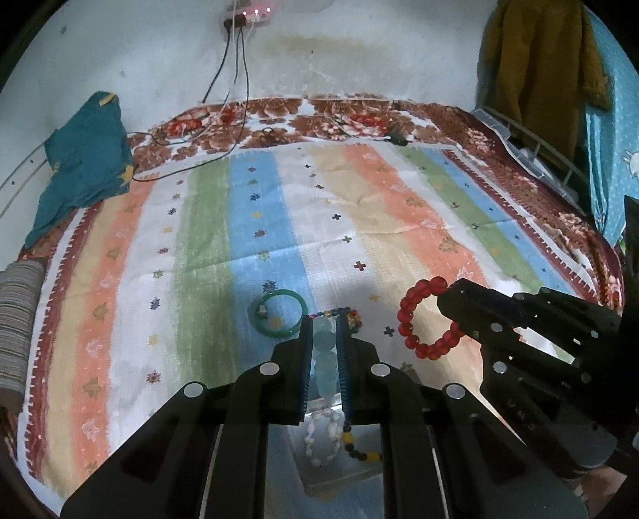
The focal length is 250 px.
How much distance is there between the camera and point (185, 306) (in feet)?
1.028

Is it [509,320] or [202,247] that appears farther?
[202,247]

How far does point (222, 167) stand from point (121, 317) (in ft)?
1.453

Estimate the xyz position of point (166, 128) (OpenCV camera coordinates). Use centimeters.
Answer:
(-58.6, -50.3, 67.2)

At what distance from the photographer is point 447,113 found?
86.4 cm

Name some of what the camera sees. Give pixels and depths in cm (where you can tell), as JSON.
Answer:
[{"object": "floral blanket", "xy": [340, 116], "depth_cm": 77.0}, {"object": "teal cloth", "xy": [83, 168]}, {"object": "multicoloured bead string", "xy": [352, 313]}, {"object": "green bangle", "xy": [279, 313]}, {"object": "red bead bracelet", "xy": [427, 315]}, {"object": "whitish bead bracelet", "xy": [321, 441]}]

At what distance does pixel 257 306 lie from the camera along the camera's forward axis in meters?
0.330

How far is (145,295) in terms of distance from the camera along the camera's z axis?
314 millimetres

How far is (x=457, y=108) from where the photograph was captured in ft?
2.902

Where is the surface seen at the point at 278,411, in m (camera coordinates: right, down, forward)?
(-0.013, 0.044, 0.062)

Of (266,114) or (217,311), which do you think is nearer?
(217,311)

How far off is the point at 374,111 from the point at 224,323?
904mm

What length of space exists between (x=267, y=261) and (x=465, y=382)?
34.4cm

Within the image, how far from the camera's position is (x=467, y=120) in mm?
860

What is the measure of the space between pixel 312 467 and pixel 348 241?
339 mm

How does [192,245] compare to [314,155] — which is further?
[314,155]

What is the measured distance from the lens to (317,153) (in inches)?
24.98

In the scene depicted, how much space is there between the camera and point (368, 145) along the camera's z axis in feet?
2.271
